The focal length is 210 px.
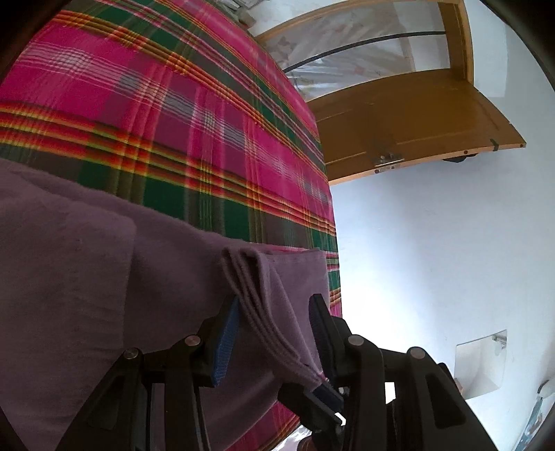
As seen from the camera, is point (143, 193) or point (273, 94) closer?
point (143, 193)

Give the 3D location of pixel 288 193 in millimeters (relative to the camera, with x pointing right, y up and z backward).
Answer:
(20, 72, -300)

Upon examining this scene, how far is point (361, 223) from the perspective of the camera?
1365 millimetres

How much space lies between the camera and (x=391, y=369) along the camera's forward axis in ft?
0.22

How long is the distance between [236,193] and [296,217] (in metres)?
0.13

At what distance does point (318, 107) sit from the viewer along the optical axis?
1591 mm

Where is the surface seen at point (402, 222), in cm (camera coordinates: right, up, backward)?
(83.8, 13.3, -120.7)

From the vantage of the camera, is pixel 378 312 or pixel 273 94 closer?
pixel 273 94

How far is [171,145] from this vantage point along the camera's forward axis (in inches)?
5.51

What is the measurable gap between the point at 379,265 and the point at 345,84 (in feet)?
5.39

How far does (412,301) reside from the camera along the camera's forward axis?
1134mm

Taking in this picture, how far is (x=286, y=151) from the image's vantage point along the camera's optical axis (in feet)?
1.08

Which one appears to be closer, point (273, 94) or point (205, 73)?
point (205, 73)

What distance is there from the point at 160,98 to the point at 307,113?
0.52 metres

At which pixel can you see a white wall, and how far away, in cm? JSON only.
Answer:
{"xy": [434, 260], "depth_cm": 107.2}

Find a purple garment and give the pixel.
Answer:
[87, 278]

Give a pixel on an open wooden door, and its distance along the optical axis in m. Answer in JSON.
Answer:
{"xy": [409, 128], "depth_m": 0.948}

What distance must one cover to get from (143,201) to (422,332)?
5.075 feet

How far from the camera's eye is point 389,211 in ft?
4.13

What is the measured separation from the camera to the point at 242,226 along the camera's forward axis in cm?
19.9
